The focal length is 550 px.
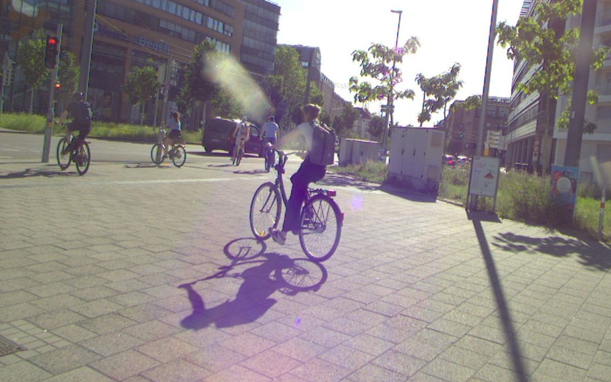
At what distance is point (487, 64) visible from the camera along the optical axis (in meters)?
12.3

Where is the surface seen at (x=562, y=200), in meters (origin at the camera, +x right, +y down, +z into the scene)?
(5.54, 0.20, 11.35)

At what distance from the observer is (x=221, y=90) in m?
37.3

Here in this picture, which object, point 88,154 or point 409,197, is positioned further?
point 409,197

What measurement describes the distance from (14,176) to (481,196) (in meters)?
9.95

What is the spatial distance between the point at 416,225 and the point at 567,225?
3.92 m

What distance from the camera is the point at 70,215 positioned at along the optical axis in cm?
771

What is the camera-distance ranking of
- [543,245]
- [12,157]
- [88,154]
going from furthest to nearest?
[12,157] > [88,154] > [543,245]

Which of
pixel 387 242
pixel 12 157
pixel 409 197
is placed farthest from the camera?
pixel 12 157

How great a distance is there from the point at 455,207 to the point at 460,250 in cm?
595

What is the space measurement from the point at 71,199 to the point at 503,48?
12.4 meters

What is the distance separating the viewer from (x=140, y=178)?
12982 millimetres

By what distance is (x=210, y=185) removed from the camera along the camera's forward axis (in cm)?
1289

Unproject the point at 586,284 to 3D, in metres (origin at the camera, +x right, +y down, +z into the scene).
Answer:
(3.28, 1.05, 6.17)

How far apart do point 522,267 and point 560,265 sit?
749mm

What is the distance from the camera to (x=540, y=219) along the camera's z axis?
37.3ft

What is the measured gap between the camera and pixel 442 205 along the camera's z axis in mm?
13406

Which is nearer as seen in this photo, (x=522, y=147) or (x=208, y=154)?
(x=208, y=154)

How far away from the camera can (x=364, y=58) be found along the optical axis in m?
23.5

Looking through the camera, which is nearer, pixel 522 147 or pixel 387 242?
pixel 387 242

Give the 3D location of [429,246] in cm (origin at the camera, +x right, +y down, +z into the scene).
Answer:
(176, 76, 766)

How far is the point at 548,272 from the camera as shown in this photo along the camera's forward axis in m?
6.58

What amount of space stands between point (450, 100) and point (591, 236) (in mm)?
22990
